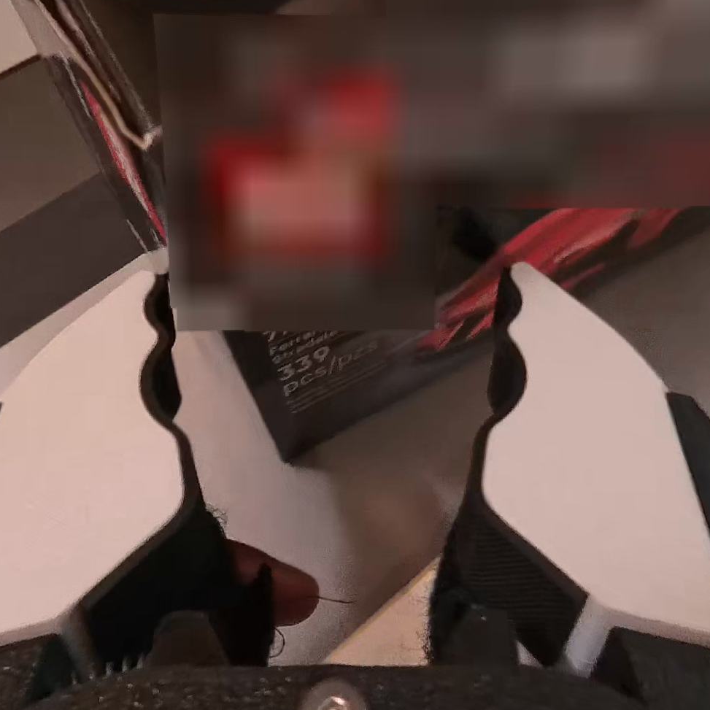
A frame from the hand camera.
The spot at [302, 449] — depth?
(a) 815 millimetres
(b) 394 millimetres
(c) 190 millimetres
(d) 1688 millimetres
c

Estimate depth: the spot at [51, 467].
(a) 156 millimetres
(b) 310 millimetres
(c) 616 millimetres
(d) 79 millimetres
d

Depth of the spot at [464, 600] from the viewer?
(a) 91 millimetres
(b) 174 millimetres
b

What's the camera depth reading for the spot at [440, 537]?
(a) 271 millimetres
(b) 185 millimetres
b

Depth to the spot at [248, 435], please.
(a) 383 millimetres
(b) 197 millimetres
b

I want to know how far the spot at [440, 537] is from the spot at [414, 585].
17 millimetres

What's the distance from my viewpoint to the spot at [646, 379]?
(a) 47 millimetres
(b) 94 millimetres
b

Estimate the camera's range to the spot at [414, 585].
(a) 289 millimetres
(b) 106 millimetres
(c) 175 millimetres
c

